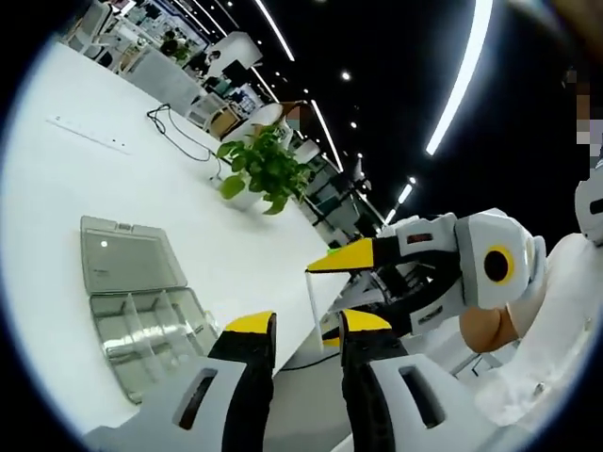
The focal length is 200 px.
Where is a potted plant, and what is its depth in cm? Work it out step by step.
Position in the image: (265, 169)
Endpoints: (219, 191), (295, 161)
Size in the image = √((295 − 219)² + (191 − 161)²) = 82 px
Actual size ≈ 27.4 cm
Depth = focal length × actual size ÷ size in the image = 200 × 27.4 ÷ 82 = 66.8 cm
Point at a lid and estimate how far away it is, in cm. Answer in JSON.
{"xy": [143, 267], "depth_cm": 20.5}
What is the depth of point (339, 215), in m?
5.312
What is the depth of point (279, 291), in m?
0.544
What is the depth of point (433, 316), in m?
0.123
